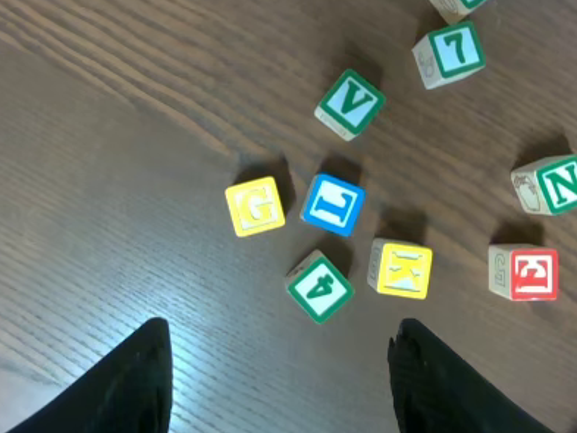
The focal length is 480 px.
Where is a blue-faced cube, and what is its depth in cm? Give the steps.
Pixel: (335, 200)
Endpoints: (308, 195), (359, 215)
Apparent span = √((359 − 308)² + (215 − 195)²) = 55 px
Physical span ≈ 3.2 cm
Distance from the camera = focal length × physical span ÷ apparent span = 480 × 3.2 ÷ 55 = 27.9 cm
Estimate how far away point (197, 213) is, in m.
0.31
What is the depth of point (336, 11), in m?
0.32
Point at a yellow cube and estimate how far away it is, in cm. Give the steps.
Pixel: (253, 198)
Endpoints: (249, 183), (261, 231)
Apparent span = √((261 − 249)² + (231 − 183)²) = 49 px
Physical span ≈ 3.0 cm
Distance from the camera = focal length × physical span ÷ apparent span = 480 × 3.0 ÷ 49 = 29.4 cm
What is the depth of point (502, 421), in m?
0.06
